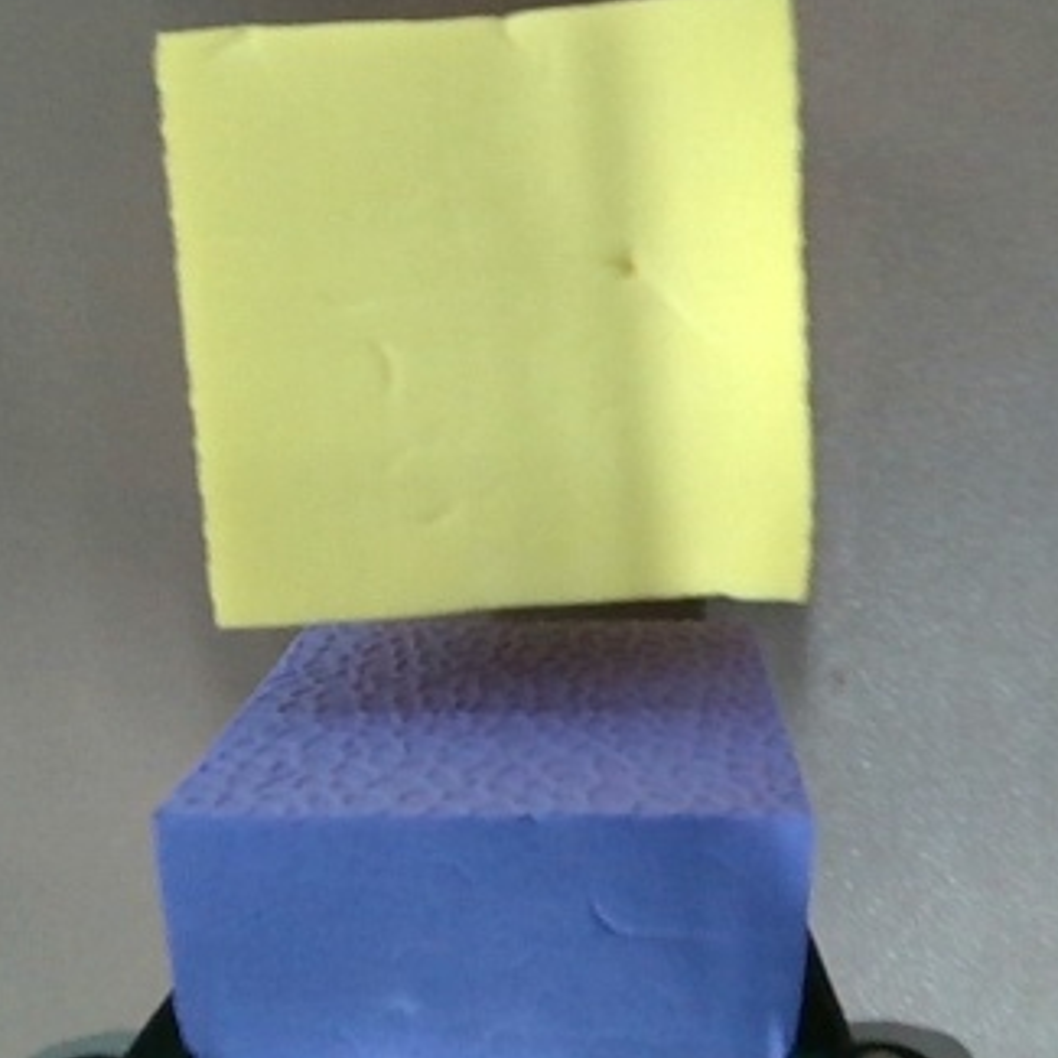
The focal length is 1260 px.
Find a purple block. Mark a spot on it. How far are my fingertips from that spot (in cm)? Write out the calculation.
Where the fingertips would meet: pixel (514, 952), depth ≈ 16.4 cm
Purple block: pixel (483, 864), depth ≈ 11.0 cm
Ahead = object depth - fingertip depth = 11.0 - 16.4 = -5.4 cm
Right of the fingertips ≈ 0.1 cm
Down from the fingertips ≈ -2.7 cm
Distance = sqrt(ahead^2 + right^2 + down^2) = sqrt((-5.4)^2 + 0.1^2 + (-2.7)^2) = 6.0 cm
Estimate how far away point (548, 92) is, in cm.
11.3
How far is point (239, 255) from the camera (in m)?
0.115
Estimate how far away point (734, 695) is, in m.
0.143
